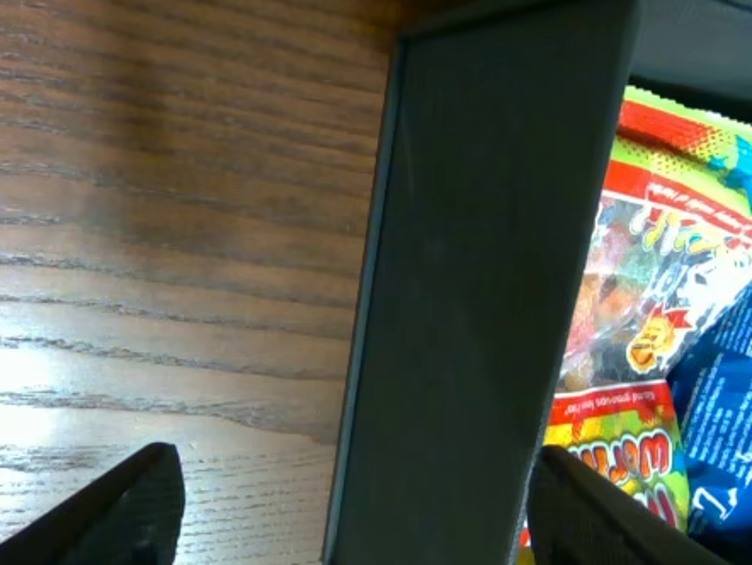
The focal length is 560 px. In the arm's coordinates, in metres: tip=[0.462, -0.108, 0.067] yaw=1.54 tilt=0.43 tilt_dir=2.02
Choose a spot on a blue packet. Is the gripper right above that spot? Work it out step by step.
Blue packet: at (749, 380)
Spot straight below the gripper: (255, 331)
Offset right in the picture ≈ 0.171 m
Offset up in the picture ≈ -0.029 m
Picture right, in the arm's axes = (cos(yaw), sin(yaw)) = (cos(1.54), sin(1.54)) = (0.031, 1.000)
Picture up, in the arm's axes = (-sin(yaw), cos(yaw)) = (-1.000, 0.031)
Move = offset right × picture right + offset up × picture up = 0.171 × (0.031, 1.000) + (-0.029) × (-1.000, 0.031) = (0.034, 0.170) m
Target = tip + move = (0.462, -0.108) + (0.034, 0.170) = (0.496, 0.062) m
Distance to move = √(0.034² + 0.170²) = 0.173 m
Lined up (within 0.02 m)? 0.173 ≥ 0.02, so no
